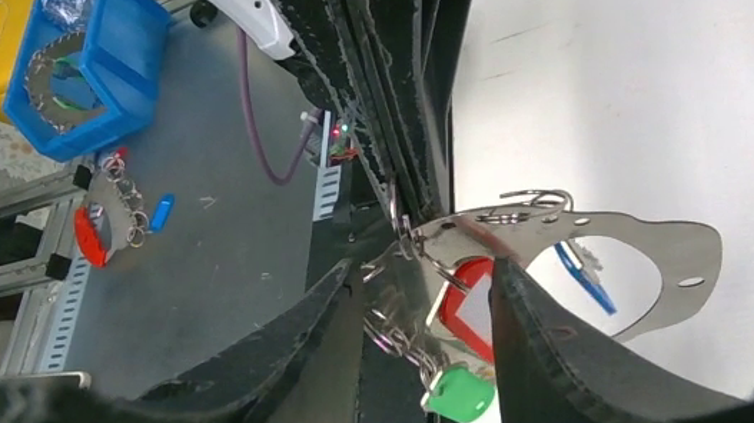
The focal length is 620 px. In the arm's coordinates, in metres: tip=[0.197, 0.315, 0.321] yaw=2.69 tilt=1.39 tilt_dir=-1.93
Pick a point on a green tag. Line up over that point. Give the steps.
Green tag: at (458, 399)
Spot straight below the gripper: (459, 294)
Error right in the picture ≈ -0.015 m
Error up in the picture ≈ -0.022 m
Picture right, in the arm's axes = (cos(yaw), sin(yaw)) = (cos(2.69), sin(2.69)) = (-0.900, 0.436)
Picture up, in the arm's axes = (-sin(yaw), cos(yaw)) = (-0.436, -0.900)
Move = error right × picture right + error up × picture up = -0.015 × (-0.900, 0.436) + (-0.022) × (-0.436, -0.900) = (0.023, 0.013) m
Target = tip + move = (0.197, 0.315) + (0.023, 0.013) = (0.220, 0.328) m
Length of the move = √(0.023² + 0.013²) = 0.026 m
Lined up before moving (within 0.02 m)? 0.026 ≥ 0.02, so no
